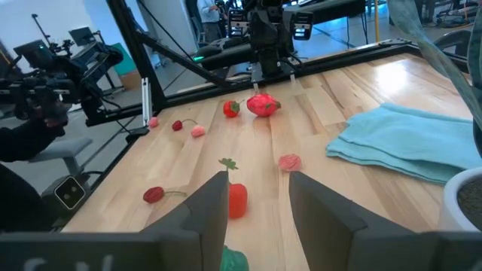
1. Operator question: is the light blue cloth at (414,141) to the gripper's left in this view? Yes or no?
No
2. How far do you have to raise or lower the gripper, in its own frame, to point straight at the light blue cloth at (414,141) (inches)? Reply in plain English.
You'd move 2.5 inches down.
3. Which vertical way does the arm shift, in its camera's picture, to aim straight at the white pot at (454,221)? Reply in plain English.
Camera frame says down.
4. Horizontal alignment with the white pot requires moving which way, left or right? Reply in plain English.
Pretty sure it's right.
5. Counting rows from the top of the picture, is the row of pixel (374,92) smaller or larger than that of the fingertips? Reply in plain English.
The row number is smaller for pixel (374,92).
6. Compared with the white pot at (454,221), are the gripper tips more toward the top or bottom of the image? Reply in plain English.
The gripper tips are nearer the top of the image than the white pot at (454,221).
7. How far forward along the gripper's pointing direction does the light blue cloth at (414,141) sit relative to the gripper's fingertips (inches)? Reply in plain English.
It's 7.9 inches.
